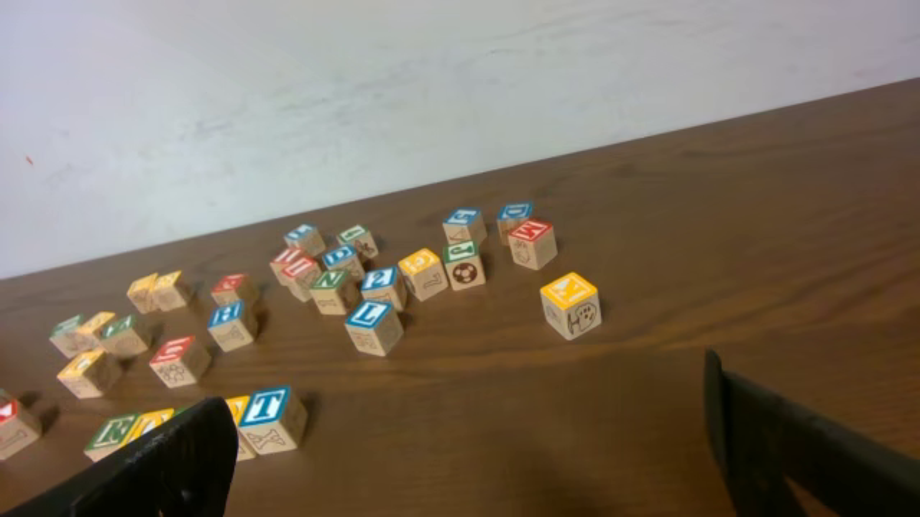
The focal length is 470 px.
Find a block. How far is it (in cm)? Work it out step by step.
Location: (569, 299)
Opposite edges: (559, 279), (586, 332)
Span in the image = sqrt((586 - 559)^2 + (332 - 279)^2) = 59 px
Physical span: about 4.2 cm
Depth = focal length * physical span / span in the image = 470 * 4.2 / 59 = 33.5 cm
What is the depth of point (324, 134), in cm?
60.2
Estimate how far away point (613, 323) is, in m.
0.33
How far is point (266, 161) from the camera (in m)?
0.63
